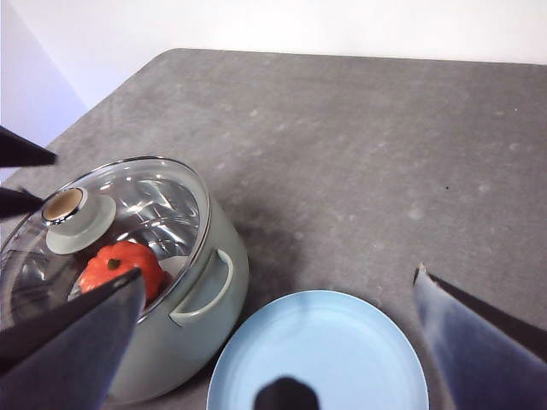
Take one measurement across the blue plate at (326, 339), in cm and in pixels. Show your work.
Physical size ~ 18.5 cm
Opposite edges: (224, 350), (413, 350)
Size in pixels = 413 - 224 = 189 px
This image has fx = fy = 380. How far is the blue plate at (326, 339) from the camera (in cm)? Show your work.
Distance = focal length * physical size / size in pixels = 380 * 18.5 / 189 = 37.2 cm
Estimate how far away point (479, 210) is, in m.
0.45
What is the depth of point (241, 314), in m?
0.45
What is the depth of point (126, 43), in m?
1.09
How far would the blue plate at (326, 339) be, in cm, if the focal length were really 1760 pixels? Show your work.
Distance = focal length * physical size / size in pixels = 1760 * 18.5 / 189 = 172.3 cm
